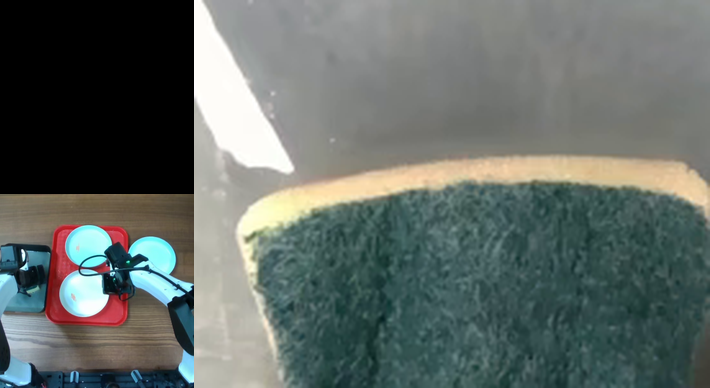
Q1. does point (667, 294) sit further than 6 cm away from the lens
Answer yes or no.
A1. yes

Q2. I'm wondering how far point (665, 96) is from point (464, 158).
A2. 2.9 cm

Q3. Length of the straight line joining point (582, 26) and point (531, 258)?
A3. About 4.1 cm, straight-line.

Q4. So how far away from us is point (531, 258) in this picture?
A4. About 8.6 cm from the camera.

